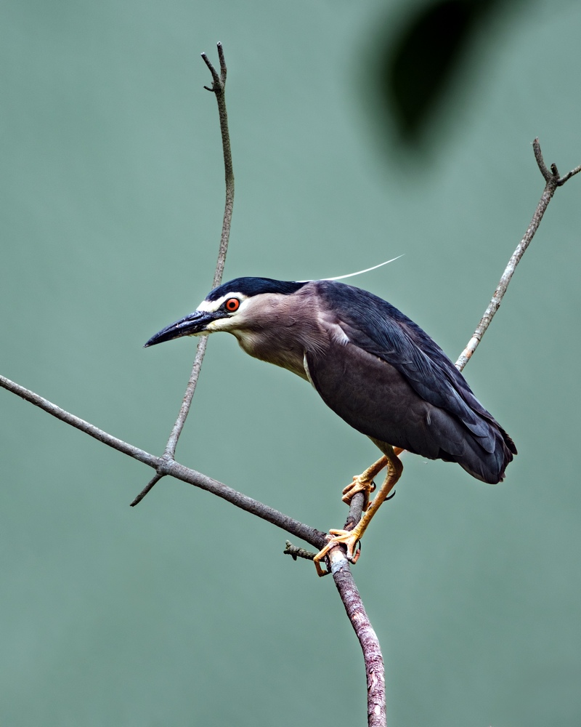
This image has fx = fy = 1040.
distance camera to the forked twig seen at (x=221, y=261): 49.6 inches
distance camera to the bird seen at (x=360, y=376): 45.8 inches
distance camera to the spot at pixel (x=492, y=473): 45.5 inches
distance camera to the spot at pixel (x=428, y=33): 21.2 inches
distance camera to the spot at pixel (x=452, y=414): 46.0 inches
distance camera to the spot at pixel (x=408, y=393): 45.9 inches
